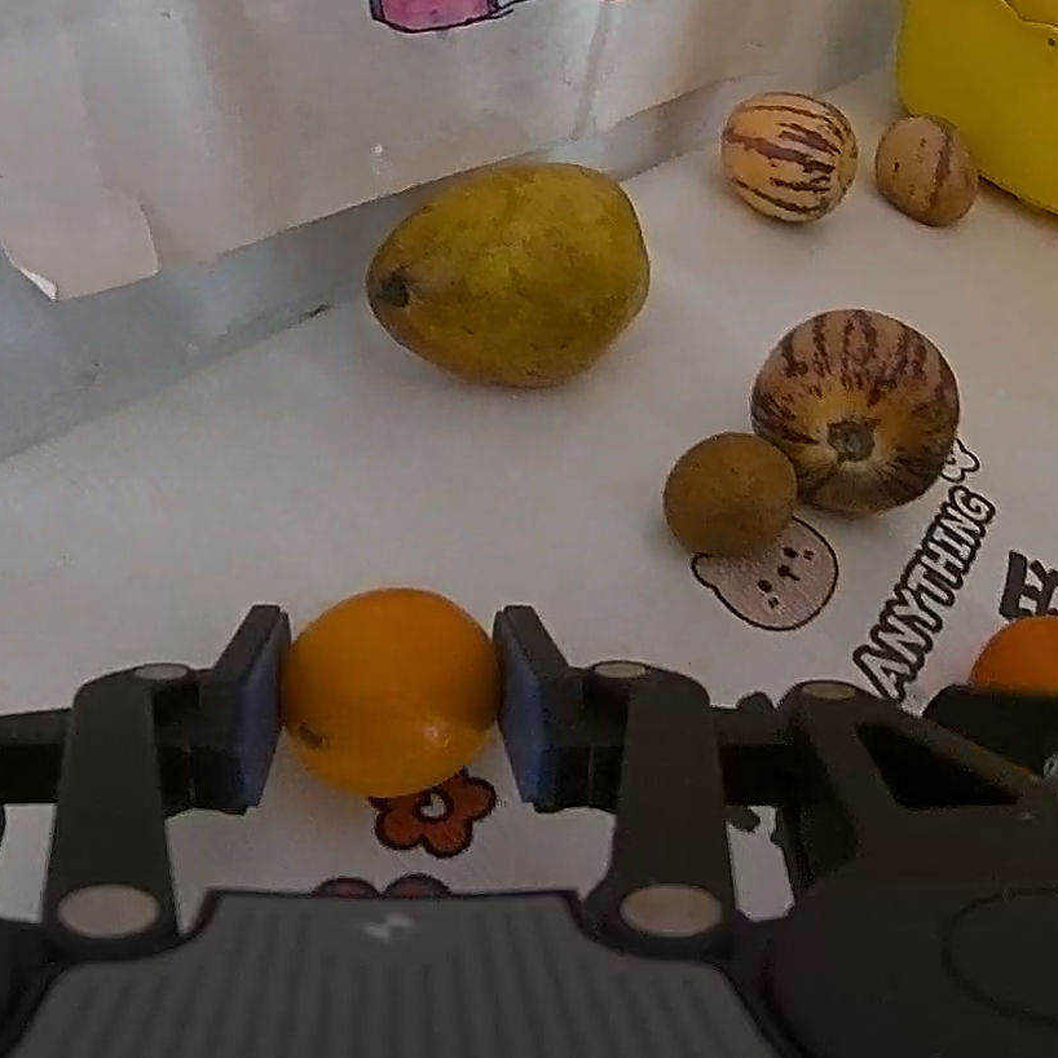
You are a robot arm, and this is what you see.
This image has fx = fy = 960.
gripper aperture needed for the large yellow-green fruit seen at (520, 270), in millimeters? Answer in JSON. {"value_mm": 64}
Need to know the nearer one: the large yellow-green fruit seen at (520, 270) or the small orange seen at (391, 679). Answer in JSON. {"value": "small orange"}
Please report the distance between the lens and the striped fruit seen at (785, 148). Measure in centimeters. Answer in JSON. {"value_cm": 31.2}
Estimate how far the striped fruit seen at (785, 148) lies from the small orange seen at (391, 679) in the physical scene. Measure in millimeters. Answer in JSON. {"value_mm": 263}
